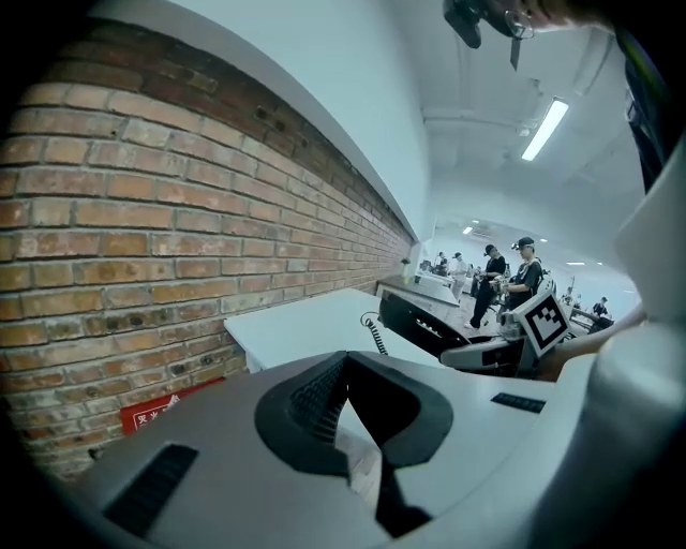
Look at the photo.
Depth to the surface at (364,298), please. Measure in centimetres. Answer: I'd say 90.0 centimetres.
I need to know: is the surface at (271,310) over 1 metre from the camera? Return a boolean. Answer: False
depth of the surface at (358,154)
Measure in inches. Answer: Its depth is about 23.3 inches.
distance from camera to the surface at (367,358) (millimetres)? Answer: 95 millimetres, roughly.
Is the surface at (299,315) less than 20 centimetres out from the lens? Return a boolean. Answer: False
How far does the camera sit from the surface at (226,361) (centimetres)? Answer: About 43.4 centimetres from the camera.
